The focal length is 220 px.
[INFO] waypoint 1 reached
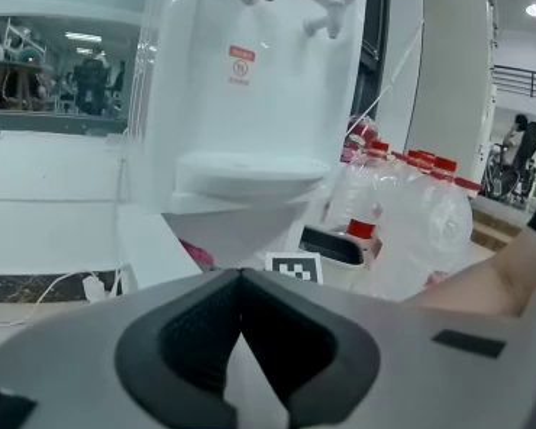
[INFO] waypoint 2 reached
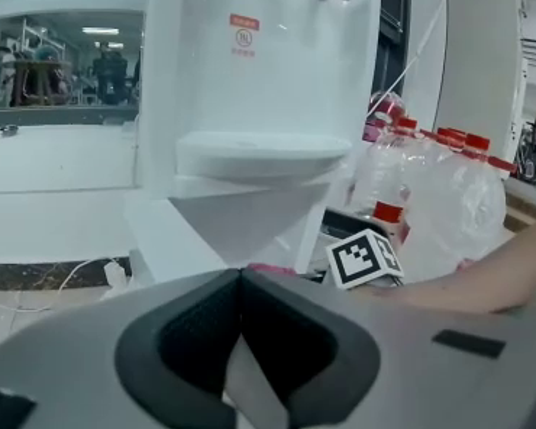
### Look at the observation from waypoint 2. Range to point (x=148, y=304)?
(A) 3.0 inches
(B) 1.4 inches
(A)

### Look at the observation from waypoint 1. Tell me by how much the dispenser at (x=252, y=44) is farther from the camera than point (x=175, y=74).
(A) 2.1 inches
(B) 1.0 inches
(A)

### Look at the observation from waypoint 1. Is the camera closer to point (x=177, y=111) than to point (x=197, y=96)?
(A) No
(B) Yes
(B)

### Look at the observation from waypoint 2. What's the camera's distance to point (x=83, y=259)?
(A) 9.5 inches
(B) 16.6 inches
(B)

